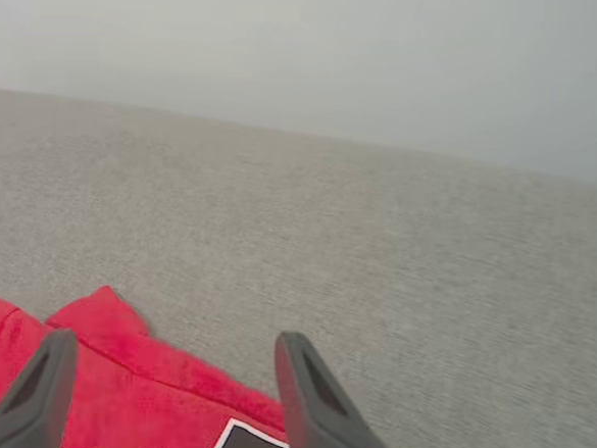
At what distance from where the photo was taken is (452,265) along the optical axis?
1.067ft

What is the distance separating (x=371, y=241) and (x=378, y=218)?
0.023m

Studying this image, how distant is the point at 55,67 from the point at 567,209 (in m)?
0.653

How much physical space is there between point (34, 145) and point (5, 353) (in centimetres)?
27.5

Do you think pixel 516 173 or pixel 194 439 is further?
pixel 516 173

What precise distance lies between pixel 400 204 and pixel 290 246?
8.2cm

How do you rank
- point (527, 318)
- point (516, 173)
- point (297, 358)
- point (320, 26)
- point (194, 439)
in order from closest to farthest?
point (297, 358) → point (194, 439) → point (527, 318) → point (516, 173) → point (320, 26)

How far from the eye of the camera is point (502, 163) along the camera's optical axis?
58.3 centimetres

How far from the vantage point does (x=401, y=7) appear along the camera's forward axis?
51.2 cm

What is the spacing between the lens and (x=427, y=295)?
30.8 cm

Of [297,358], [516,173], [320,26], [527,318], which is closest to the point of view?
[297,358]

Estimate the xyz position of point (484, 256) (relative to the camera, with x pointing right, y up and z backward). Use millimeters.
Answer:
(105, -20, -331)

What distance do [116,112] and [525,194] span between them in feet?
1.155

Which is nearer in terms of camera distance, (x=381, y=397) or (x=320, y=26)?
(x=381, y=397)

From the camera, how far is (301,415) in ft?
0.297

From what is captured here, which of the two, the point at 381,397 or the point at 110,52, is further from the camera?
the point at 110,52

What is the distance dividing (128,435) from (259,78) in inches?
18.49

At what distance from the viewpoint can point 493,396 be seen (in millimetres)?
266

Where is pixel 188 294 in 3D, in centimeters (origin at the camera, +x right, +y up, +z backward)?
(-6.7, -4.4, -30.9)

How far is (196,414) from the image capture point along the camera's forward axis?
228mm

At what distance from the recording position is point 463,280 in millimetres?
317

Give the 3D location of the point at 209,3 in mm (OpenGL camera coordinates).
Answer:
(-97, 241, -562)

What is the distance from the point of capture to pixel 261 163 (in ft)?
1.330
